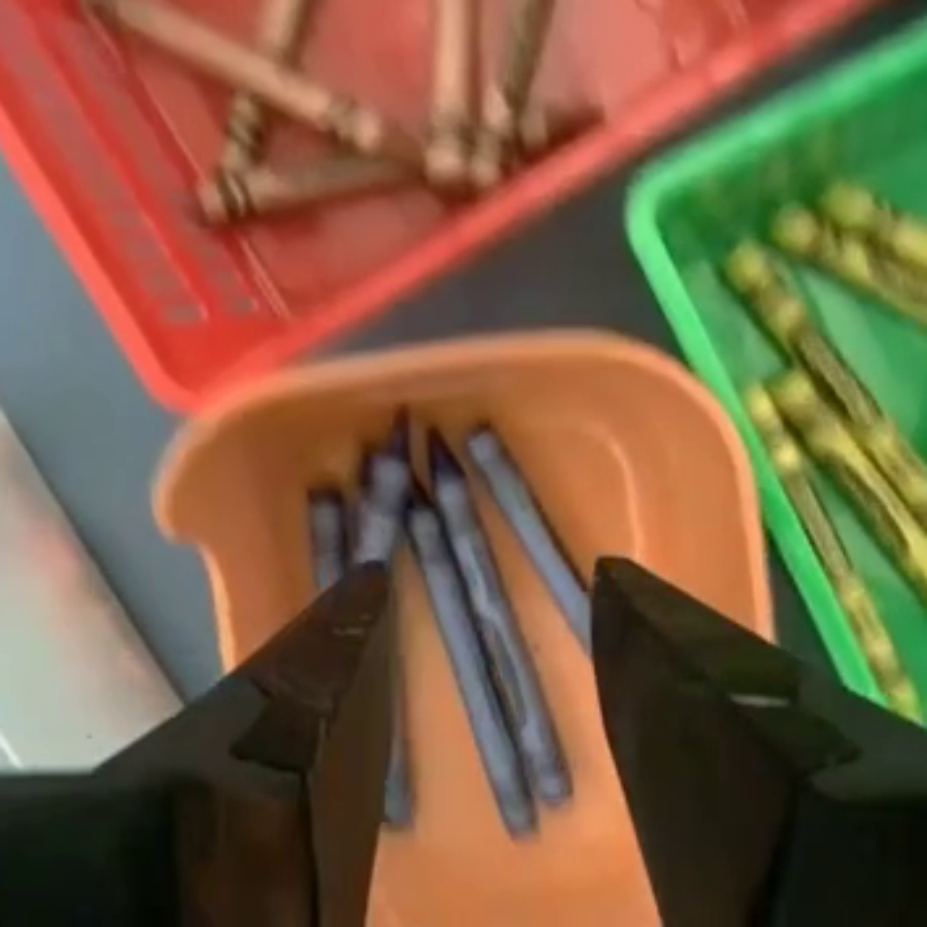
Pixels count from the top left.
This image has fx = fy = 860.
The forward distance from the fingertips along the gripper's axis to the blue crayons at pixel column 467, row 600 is 8.0 cm.
